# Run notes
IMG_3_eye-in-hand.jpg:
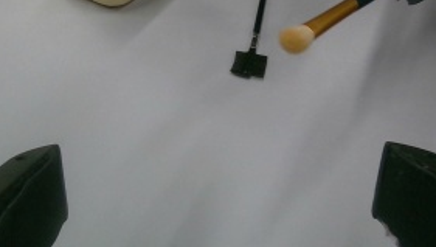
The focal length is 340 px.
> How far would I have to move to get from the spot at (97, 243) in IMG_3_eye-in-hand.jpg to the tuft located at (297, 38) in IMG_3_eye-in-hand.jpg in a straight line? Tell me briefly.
Estimated: 5.5 inches.
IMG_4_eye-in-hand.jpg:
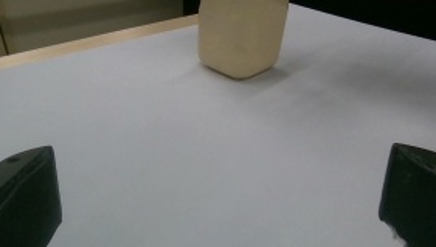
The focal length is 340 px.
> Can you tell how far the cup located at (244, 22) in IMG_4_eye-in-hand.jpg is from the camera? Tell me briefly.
Close to 14.3 inches.
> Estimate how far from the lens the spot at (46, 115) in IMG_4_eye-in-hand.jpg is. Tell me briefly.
12.2 inches or so.
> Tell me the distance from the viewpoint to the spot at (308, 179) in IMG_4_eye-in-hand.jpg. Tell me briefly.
Approximately 10.5 inches.
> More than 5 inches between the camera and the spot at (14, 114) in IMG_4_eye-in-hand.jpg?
yes
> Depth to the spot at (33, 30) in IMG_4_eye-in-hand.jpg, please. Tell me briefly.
Around 54.2 inches.
